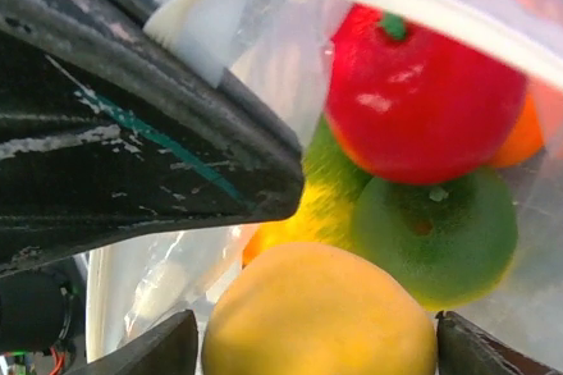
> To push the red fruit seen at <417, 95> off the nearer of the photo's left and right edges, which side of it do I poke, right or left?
left
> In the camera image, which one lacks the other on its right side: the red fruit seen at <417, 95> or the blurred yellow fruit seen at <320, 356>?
the red fruit
